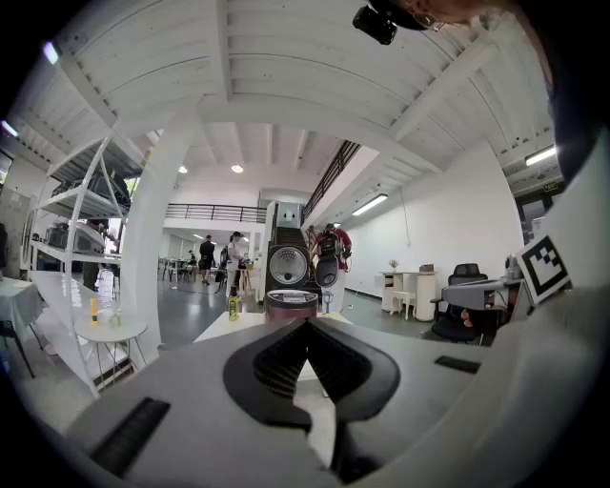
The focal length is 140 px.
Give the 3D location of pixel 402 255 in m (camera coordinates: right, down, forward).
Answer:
(2.041, 0.247, 2.678)

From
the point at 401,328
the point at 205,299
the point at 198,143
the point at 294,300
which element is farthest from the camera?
the point at 198,143

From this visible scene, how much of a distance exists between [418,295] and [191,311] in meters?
3.758

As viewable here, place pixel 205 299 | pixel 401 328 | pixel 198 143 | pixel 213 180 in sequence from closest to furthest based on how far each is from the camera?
pixel 401 328 → pixel 205 299 → pixel 198 143 → pixel 213 180

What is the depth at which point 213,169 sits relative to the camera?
604.6 centimetres

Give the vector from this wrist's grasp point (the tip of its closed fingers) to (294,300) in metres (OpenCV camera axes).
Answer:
(-0.051, 0.173, 0.438)

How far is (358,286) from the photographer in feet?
13.743

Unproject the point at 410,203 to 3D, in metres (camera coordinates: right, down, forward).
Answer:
(2.156, -0.842, 2.515)

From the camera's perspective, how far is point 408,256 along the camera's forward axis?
2.532 meters

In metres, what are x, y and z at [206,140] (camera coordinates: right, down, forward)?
(-4.034, -4.221, 4.365)

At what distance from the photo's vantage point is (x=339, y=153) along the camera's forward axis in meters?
3.269

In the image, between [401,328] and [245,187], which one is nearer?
[401,328]

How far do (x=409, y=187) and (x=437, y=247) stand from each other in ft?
4.593

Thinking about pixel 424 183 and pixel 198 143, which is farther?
pixel 198 143

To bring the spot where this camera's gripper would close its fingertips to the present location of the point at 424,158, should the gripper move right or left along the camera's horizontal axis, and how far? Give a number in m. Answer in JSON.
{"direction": "right", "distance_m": 1.773}

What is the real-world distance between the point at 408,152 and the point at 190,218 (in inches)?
314.26

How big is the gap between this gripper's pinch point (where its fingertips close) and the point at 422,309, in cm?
257.8

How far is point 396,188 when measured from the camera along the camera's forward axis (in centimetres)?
282.8

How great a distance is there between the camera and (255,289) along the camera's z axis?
2.713 m

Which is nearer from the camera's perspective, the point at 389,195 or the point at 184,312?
the point at 184,312

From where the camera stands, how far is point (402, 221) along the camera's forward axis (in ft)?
8.967

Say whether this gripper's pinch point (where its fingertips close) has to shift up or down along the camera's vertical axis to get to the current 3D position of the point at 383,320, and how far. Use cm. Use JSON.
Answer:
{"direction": "down", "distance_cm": 115.4}

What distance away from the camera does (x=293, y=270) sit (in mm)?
905

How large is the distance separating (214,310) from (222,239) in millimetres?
4751

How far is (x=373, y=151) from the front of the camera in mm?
1769

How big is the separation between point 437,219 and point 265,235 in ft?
10.598

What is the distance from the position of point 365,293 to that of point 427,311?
2.206m
